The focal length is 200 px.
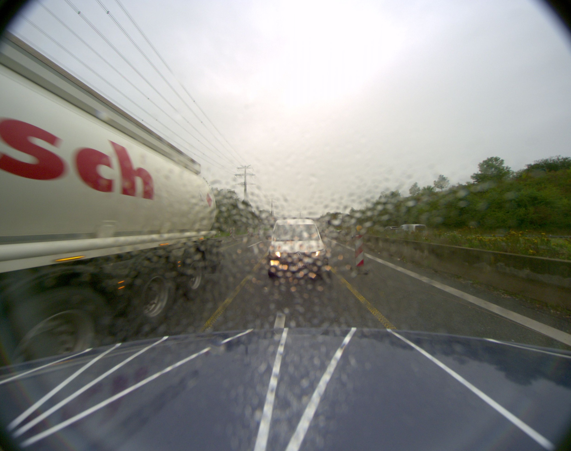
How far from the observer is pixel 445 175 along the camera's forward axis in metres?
68.2

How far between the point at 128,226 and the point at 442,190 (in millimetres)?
77358

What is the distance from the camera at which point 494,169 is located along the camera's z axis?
53.1 m

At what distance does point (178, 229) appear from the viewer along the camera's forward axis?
13.2 ft

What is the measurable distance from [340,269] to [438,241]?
3.73 m

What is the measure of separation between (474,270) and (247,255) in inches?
370

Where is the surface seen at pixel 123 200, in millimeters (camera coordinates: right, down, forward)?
(-2174, -366, 2670)

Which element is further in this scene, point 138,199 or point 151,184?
point 151,184

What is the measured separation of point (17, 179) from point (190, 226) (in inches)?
115

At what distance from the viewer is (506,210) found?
3890cm

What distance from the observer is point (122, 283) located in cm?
254

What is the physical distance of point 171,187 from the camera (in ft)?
12.4

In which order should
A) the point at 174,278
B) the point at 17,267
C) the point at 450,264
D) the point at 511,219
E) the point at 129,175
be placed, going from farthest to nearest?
1. the point at 511,219
2. the point at 450,264
3. the point at 174,278
4. the point at 129,175
5. the point at 17,267

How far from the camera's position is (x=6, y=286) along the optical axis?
153cm

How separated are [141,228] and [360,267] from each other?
18.9 feet

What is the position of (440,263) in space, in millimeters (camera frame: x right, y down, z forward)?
(4795, 1098, 6259)

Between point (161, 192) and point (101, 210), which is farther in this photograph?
point (161, 192)

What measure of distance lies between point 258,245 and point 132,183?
14505 millimetres

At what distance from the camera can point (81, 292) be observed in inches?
80.3

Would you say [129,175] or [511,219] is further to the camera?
[511,219]

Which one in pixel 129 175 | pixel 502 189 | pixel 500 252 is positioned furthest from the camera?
pixel 502 189

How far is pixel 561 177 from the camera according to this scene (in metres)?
40.5

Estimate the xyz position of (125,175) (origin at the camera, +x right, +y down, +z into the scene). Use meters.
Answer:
(-2.17, -0.70, 2.69)
